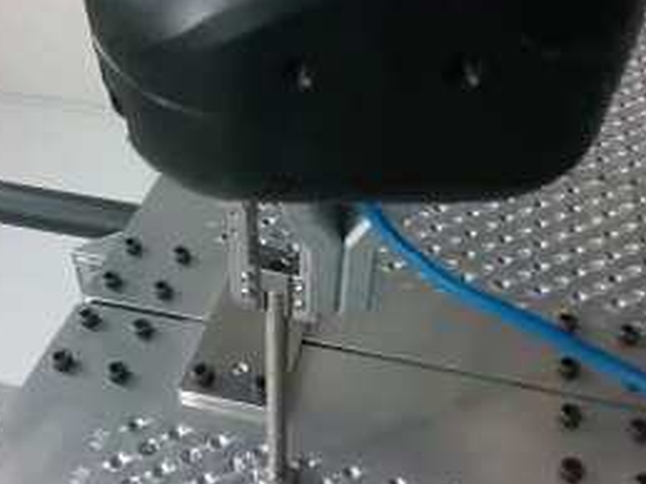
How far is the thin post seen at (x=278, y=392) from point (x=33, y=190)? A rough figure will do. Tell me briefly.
Around 312 millimeters, point to point.

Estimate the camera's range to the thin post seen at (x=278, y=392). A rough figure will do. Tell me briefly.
Around 285 millimeters.

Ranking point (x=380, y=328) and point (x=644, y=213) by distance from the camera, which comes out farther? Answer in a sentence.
It's point (x=644, y=213).

